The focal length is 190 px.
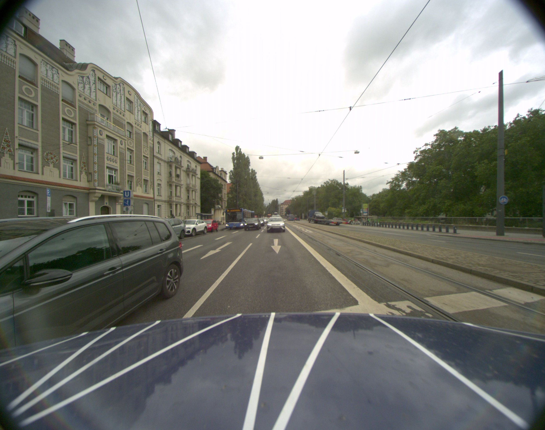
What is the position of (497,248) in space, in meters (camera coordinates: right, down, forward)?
(10.35, 1.46, 8.84)

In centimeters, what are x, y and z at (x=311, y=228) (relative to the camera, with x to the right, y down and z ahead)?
(421, 134, 2154)

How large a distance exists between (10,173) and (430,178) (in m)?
68.3

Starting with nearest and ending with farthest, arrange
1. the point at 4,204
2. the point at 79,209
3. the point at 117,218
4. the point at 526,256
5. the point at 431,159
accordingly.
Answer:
the point at 526,256 → the point at 4,204 → the point at 79,209 → the point at 117,218 → the point at 431,159

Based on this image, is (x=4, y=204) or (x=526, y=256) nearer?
(x=526, y=256)

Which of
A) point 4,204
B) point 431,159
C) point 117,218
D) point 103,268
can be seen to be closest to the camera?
point 103,268

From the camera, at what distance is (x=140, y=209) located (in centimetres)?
2905

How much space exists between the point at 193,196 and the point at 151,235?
47542 millimetres

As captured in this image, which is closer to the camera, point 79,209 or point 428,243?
point 428,243

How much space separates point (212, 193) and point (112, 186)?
30639 mm

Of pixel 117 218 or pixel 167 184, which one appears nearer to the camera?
pixel 117 218

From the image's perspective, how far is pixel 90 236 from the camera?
2.42 meters

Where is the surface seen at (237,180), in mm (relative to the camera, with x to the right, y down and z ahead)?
(-12289, -12415, 64488)

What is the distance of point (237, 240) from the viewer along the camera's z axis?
549 inches

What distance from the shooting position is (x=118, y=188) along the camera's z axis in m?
23.5

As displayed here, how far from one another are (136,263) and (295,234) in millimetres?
13891

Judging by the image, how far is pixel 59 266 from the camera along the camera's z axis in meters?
2.25

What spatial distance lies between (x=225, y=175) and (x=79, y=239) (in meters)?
80.9

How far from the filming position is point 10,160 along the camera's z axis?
1469cm

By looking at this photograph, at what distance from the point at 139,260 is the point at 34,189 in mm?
22609

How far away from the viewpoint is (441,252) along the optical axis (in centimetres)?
702

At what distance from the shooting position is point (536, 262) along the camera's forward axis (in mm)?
6139

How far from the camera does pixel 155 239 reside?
3.58 metres
